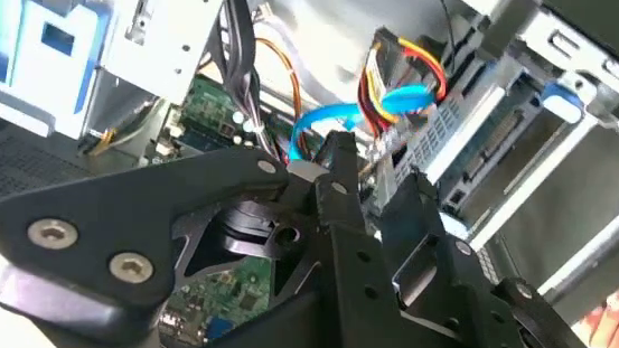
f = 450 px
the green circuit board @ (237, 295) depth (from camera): 435 millimeters
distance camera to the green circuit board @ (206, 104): 333 millimeters
